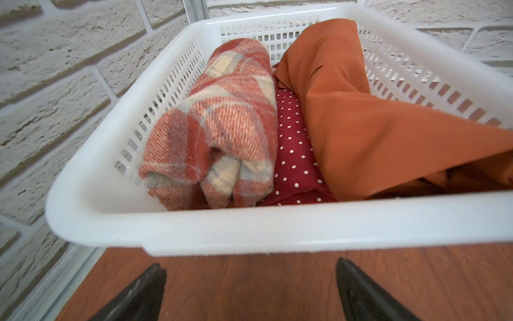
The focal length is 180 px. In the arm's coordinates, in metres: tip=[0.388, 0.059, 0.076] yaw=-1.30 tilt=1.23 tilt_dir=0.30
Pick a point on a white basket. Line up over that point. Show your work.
White basket: pixel (250, 230)
Where the gripper would land: (253, 266)
Offset right in the picture: about 0.001 m
Offset up in the picture: about 0.007 m
Picture right, in the arm's axes = (cos(yaw), sin(yaw)) = (cos(-1.30), sin(-1.30)) = (0.267, -0.964)
Picture up, in the arm's axes = (-sin(yaw), cos(yaw)) = (0.964, 0.267)
Move = offset right * picture right + offset up * picture up = 0.001 * (0.267, -0.964) + 0.007 * (0.964, 0.267) = (0.007, 0.001) m
Target = tip + move = (0.388, 0.059) + (0.007, 0.001) = (0.395, 0.060) m
Length of the move = sqrt(0.007^2 + 0.001^2) = 0.007 m
Lined up to begin with (within 0.02 m)? 0.007 < 0.02, so yes
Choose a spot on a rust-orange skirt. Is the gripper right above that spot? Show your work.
Rust-orange skirt: pixel (375, 125)
Where the gripper would land: (253, 266)
Offset right in the picture: about 0.082 m
Offset up in the picture: about 0.066 m
Picture right, in the arm's axes = (cos(yaw), sin(yaw)) = (cos(-1.30), sin(-1.30)) = (0.267, -0.964)
Picture up, in the arm's axes = (-sin(yaw), cos(yaw)) = (0.964, 0.267)
Move = offset right * picture right + offset up * picture up = 0.082 * (0.267, -0.964) + 0.066 * (0.964, 0.267) = (0.086, -0.061) m
Target = tip + move = (0.388, 0.059) + (0.086, -0.061) = (0.474, -0.002) m
Length of the move = sqrt(0.086^2 + (-0.061)^2) = 0.105 m
Lined up (within 0.02 m)? 0.105 >= 0.02, so no
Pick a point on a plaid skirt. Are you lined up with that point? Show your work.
Plaid skirt: pixel (222, 125)
Where the gripper would land: (253, 266)
Offset right in the picture: about -0.014 m
Offset up in the picture: about 0.061 m
Picture right, in the arm's axes = (cos(yaw), sin(yaw)) = (cos(-1.30), sin(-1.30)) = (0.267, -0.964)
Picture up, in the arm's axes = (-sin(yaw), cos(yaw)) = (0.964, 0.267)
Move = offset right * picture right + offset up * picture up = -0.014 * (0.267, -0.964) + 0.061 * (0.964, 0.267) = (0.055, 0.030) m
Target = tip + move = (0.388, 0.059) + (0.055, 0.030) = (0.443, 0.089) m
Length of the move = sqrt(0.055^2 + 0.030^2) = 0.063 m
Lined up (within 0.02 m)? 0.063 >= 0.02, so no
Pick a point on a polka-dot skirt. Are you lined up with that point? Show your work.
Polka-dot skirt: pixel (291, 145)
Where the gripper would land: (253, 266)
Offset right in the picture: about 0.037 m
Offset up in the picture: about 0.099 m
Picture right, in the arm's axes = (cos(yaw), sin(yaw)) = (cos(-1.30), sin(-1.30)) = (0.267, -0.964)
Picture up, in the arm's axes = (-sin(yaw), cos(yaw)) = (0.964, 0.267)
Move = offset right * picture right + offset up * picture up = 0.037 * (0.267, -0.964) + 0.099 * (0.964, 0.267) = (0.105, -0.009) m
Target = tip + move = (0.388, 0.059) + (0.105, -0.009) = (0.493, 0.050) m
Length of the move = sqrt(0.105^2 + (-0.009)^2) = 0.105 m
Lined up (within 0.02 m)? 0.105 >= 0.02, so no
